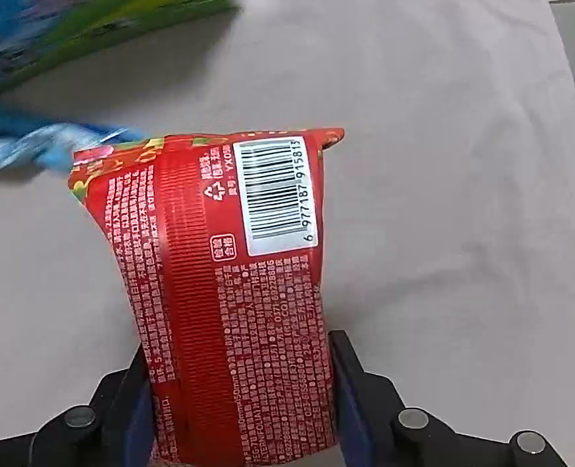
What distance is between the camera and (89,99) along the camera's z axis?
0.601 ft

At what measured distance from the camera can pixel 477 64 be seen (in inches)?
6.83

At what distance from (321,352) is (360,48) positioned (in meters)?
0.143

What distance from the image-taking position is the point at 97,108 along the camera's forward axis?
18.3cm

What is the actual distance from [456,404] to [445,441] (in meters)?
0.135

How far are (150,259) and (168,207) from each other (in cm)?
1.2

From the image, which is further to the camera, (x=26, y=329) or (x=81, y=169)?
(x=26, y=329)

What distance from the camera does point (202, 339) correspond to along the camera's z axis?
8.9cm

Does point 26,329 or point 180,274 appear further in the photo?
point 26,329

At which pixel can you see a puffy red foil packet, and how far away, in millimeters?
(223,287), 89 millimeters

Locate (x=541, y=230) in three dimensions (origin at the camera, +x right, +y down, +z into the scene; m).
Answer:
(0.127, -0.002, 0.175)

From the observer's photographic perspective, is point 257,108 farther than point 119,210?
Yes

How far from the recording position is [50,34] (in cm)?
16.2

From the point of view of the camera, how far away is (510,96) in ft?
0.569

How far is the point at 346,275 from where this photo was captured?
0.180 meters

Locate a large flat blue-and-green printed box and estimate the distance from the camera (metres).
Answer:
(10, 15), 0.133 metres

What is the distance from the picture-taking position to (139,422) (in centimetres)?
7.5

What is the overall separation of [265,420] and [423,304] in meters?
0.111

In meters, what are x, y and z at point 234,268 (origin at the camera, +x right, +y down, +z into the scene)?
(-0.012, 0.008, 0.090)
